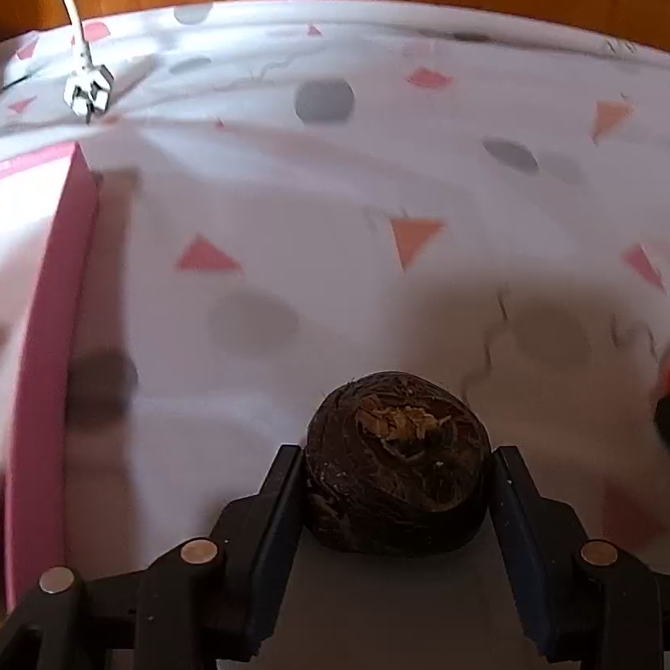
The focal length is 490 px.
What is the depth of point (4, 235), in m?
0.166
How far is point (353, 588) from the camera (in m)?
0.108
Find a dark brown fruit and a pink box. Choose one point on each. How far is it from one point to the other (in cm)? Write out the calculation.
Dark brown fruit: at (396, 461), depth: about 10.1 cm
Pink box: at (42, 330), depth: about 11.4 cm
Offset across the image: about 10.4 cm
Depth offset = 11.4 - 10.1 = 1.3 cm
Distance = sqrt(offset across the image^2 + depth offset^2) = sqrt(10.4^2 + 1.3^2) = 10.5 cm
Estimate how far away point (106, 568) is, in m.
0.098
